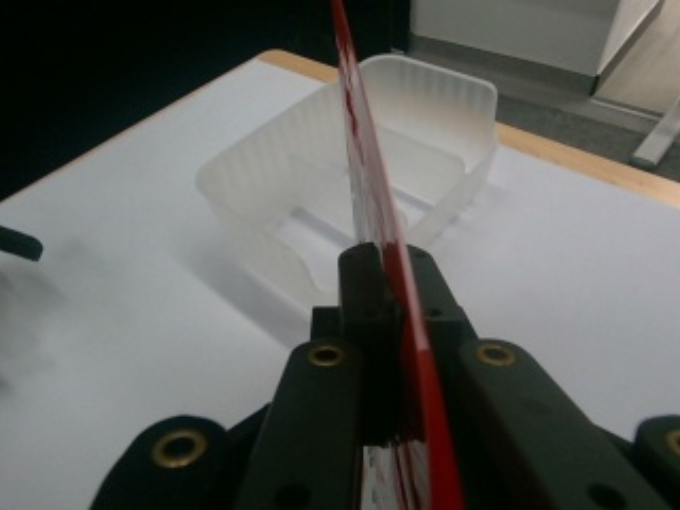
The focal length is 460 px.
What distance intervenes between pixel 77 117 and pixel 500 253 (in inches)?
32.73

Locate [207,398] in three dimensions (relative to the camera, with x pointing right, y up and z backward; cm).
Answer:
(-9.3, -10.1, -32.4)

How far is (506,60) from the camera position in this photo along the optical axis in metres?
1.732

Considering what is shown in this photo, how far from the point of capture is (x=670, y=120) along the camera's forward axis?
1.438 metres

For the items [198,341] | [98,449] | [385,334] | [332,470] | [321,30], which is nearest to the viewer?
[332,470]

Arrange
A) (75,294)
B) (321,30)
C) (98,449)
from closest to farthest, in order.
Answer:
(98,449)
(75,294)
(321,30)

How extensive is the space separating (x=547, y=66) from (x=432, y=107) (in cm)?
149.0

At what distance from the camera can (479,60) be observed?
180.2 centimetres

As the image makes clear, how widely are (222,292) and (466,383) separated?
1.108 ft

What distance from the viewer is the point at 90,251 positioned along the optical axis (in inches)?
16.87

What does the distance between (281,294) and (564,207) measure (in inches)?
10.21

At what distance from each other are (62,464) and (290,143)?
29.0 cm

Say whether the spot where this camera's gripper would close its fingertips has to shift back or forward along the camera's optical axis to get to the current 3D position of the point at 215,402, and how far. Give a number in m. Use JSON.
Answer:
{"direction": "forward", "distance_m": 0.209}

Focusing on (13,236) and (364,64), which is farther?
(364,64)

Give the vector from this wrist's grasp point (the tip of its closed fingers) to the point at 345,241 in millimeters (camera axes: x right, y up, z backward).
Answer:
(-4, 19, -294)

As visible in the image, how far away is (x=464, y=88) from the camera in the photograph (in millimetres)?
395

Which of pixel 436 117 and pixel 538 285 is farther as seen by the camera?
pixel 436 117

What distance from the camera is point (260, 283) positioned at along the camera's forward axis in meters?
0.384

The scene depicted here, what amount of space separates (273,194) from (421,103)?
0.542ft

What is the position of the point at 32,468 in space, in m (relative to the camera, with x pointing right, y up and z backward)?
(-0.203, -0.141, -0.303)

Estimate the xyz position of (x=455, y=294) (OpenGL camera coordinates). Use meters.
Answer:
(0.090, -0.031, -0.360)

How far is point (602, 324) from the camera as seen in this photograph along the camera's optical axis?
0.331 m

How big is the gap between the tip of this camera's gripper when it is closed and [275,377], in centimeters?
23.8

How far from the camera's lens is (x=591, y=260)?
0.368 m

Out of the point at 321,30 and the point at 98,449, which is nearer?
the point at 98,449

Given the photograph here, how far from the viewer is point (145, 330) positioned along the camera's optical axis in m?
0.366

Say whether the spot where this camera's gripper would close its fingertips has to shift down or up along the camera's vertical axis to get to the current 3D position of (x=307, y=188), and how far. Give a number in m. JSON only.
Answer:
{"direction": "up", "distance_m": 0.067}
